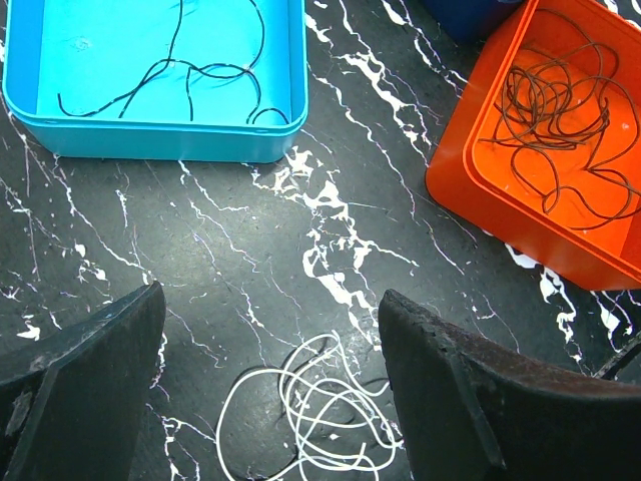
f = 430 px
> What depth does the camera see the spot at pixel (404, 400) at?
0.121 m.
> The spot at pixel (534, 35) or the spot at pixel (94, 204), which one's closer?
The spot at pixel (94, 204) is in front.
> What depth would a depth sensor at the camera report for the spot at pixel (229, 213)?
0.311 m.
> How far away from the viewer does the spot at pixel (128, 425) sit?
I'd say 0.111 m.
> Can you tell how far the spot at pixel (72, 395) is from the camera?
Close to 0.078 m.
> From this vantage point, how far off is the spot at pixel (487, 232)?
Looks like 0.366 m.
